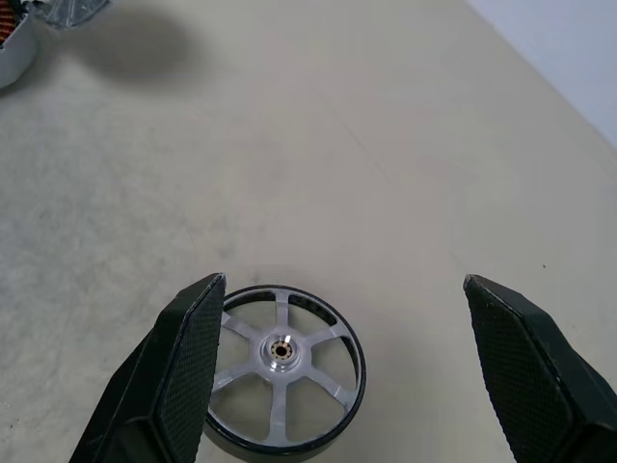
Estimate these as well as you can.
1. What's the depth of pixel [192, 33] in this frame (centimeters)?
Approx. 29 centimeters.
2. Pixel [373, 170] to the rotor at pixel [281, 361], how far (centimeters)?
Approx. 17 centimeters.
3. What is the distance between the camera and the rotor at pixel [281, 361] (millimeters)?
Approx. 146 millimeters.
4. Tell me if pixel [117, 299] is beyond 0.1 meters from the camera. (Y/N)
Y.
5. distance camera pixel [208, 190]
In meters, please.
Approx. 0.21 meters.
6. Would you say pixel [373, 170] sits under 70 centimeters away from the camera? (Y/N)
Y.
